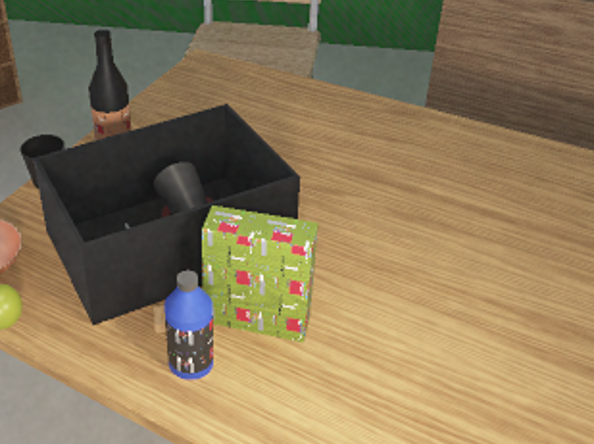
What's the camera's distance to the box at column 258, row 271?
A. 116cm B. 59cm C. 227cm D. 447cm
A
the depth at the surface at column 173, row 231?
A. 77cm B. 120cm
B
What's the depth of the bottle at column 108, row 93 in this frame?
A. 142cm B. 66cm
A
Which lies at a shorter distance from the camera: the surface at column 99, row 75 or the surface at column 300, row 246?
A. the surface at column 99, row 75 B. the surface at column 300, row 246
B
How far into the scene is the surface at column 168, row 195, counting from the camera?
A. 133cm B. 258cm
A
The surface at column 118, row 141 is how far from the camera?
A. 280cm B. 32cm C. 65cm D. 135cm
D
